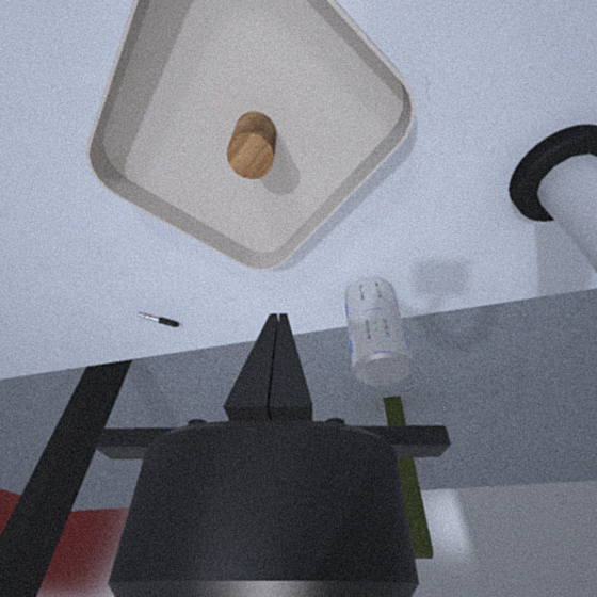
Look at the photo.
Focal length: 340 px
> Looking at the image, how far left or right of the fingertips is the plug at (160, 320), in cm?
Looks like 19.3 cm to the left.
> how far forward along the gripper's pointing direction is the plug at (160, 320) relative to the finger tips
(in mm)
Looks like 220 mm.
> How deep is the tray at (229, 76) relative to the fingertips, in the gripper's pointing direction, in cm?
About 23.4 cm, forward only.
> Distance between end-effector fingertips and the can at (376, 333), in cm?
The can at (376, 333) is 25.8 cm away.
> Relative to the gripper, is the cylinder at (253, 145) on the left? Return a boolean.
True
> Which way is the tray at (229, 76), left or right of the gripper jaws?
That's left.
